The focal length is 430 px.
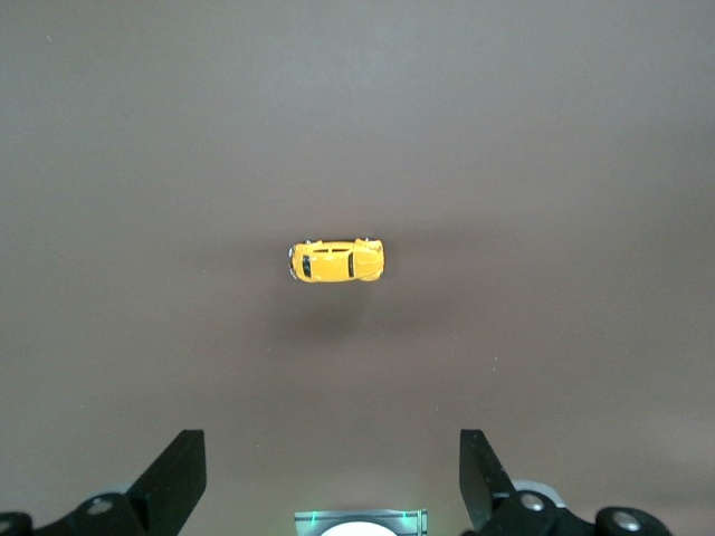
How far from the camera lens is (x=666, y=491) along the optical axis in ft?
2.023

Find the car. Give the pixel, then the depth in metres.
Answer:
[336, 259], 0.482 metres

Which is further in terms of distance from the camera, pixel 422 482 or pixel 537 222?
pixel 422 482

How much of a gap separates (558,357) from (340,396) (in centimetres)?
28.6

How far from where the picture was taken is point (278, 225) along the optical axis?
505mm

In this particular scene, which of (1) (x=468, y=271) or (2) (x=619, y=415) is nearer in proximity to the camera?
(1) (x=468, y=271)

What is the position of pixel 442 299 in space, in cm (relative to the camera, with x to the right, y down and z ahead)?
(10.0, 3.3, 53.0)

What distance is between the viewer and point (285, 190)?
0.492 metres

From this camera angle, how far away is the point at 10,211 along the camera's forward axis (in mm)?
501

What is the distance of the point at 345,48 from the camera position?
17.62 inches

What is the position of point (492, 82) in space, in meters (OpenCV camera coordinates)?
(0.139, -0.202, 0.456)

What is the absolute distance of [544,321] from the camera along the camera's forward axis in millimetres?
538

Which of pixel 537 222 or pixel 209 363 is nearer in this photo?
pixel 537 222

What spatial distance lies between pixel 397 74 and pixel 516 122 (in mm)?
139

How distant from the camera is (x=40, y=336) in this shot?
548 mm

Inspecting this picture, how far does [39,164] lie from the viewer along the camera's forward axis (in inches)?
19.07

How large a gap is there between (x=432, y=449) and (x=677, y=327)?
0.351 m

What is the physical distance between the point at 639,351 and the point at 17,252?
2.560ft
